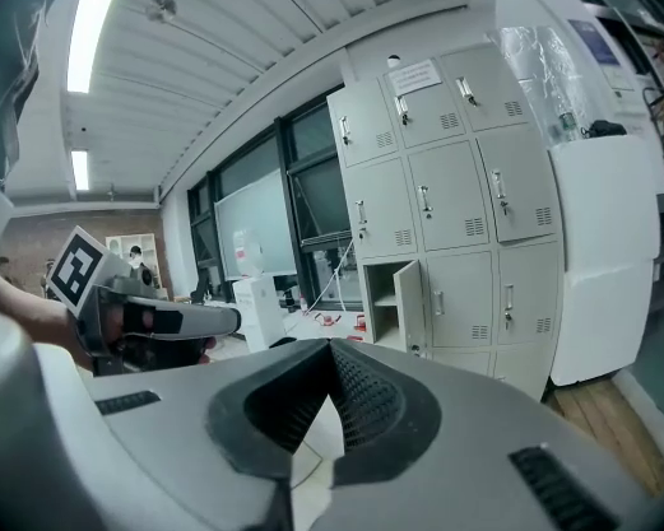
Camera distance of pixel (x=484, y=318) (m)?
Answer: It's about 0.68 m away.
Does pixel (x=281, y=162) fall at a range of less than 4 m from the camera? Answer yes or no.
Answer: yes
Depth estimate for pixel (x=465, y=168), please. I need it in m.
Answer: Somewhere near 0.61 m.
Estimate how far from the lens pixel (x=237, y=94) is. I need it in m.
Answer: 1.58 m from the camera.
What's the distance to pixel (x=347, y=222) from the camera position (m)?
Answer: It's 1.77 m away.
